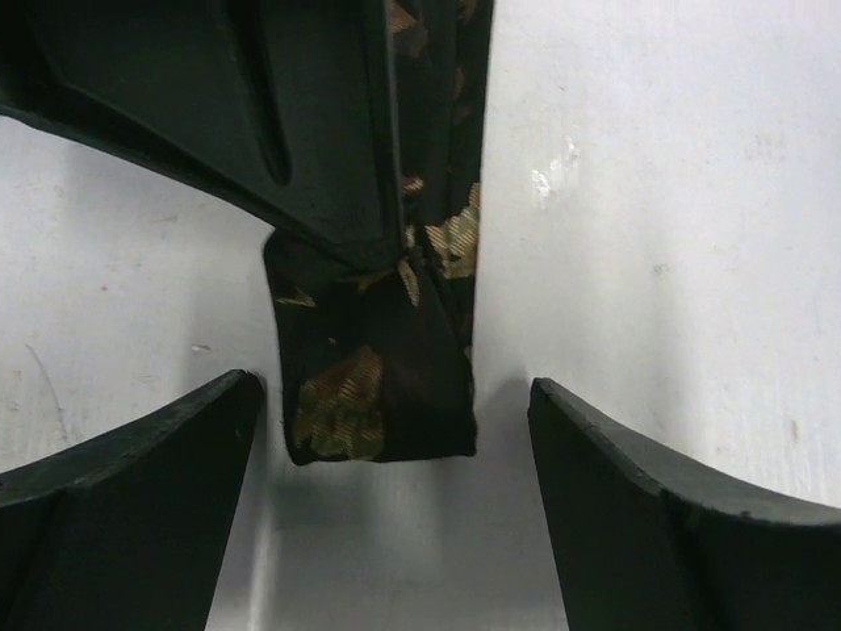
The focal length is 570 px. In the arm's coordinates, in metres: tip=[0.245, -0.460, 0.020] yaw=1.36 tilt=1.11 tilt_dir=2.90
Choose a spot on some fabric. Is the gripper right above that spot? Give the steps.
Fabric: at (376, 325)
Spot straight below the gripper: (389, 387)
Gap right in the picture: about -0.004 m
Gap up in the picture: about 0.017 m
Picture right, in the arm's axes = (cos(yaw), sin(yaw)) = (cos(1.36), sin(1.36)) = (0.209, 0.978)
Picture up, in the arm's axes = (-sin(yaw), cos(yaw)) = (-0.978, 0.209)
Move = gap right * picture right + gap up * picture up = -0.004 * (0.209, 0.978) + 0.017 * (-0.978, 0.209) = (-0.017, 0.000) m
Goal = tip + move = (0.245, -0.460) + (-0.017, 0.000) = (0.228, -0.460) m
Length of the move = sqrt((-0.017)^2 + 0.000^2) = 0.017 m
Lined up (within 0.02 m)? 0.017 < 0.02, so yes
